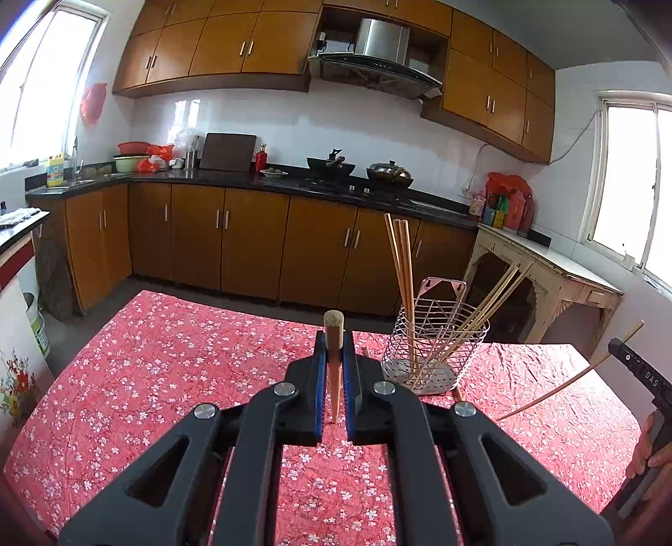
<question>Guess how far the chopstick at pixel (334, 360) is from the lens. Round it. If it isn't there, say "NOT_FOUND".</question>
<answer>About 0.1 m.</answer>
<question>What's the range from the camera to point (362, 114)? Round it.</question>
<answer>Looks like 1.7 m.</answer>
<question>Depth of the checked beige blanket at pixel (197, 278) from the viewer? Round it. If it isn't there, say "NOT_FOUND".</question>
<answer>NOT_FOUND</answer>
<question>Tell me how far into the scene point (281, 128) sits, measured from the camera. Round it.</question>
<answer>It's 1.7 m away.</answer>
